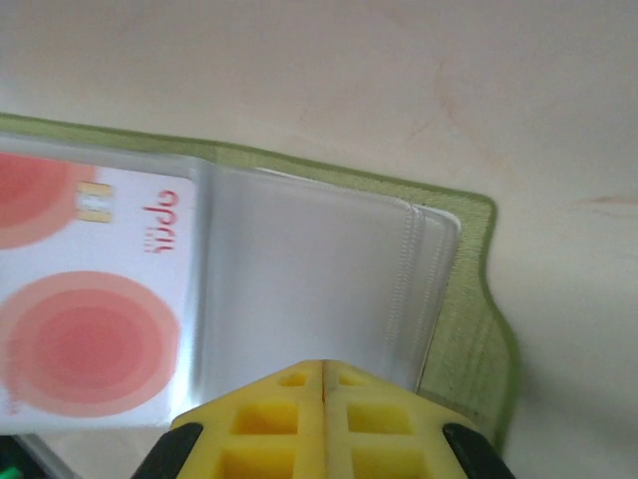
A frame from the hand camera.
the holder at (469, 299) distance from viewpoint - 0.095 m
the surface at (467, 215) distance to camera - 0.093 m
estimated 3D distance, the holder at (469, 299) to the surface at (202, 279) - 0.086 m
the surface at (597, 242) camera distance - 0.081 m
